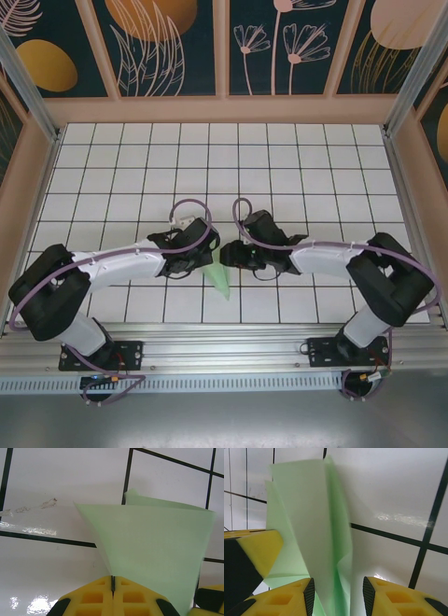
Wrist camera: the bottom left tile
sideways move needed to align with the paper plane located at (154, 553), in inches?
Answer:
Right 1.6 inches.
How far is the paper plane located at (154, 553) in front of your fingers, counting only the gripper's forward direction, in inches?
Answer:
1.8 inches.
